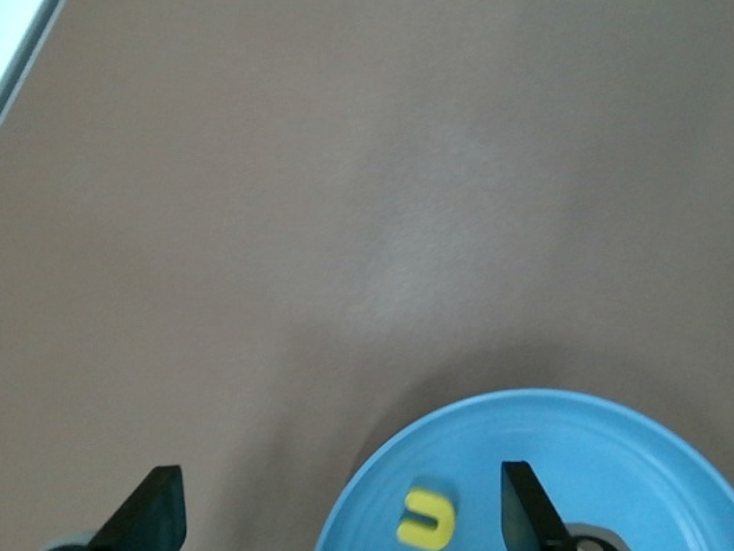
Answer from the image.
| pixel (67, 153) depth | 29.4 cm. |
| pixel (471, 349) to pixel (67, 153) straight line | 23.9 cm. |
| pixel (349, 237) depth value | 27.3 cm. |
